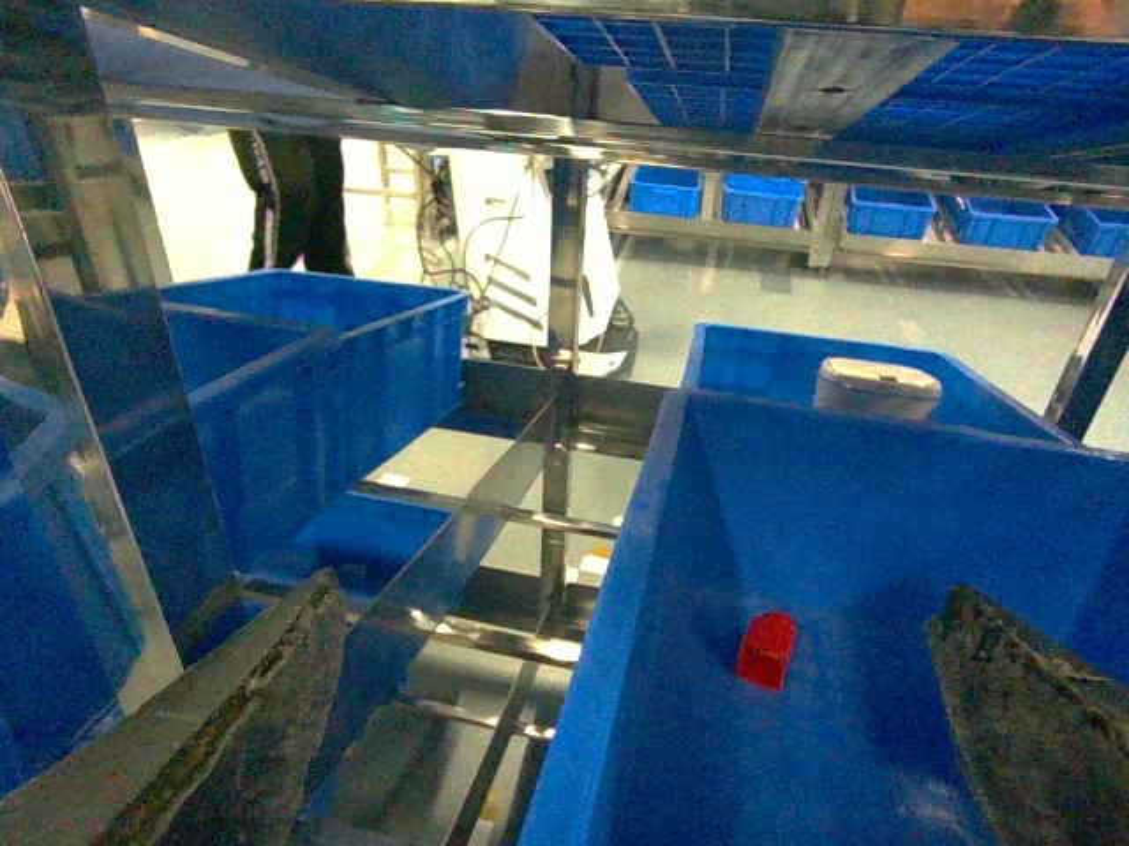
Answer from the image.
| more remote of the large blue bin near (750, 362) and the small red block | The large blue bin. |
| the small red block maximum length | 5.4 centimeters. |
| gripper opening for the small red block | 3.3 centimeters. |
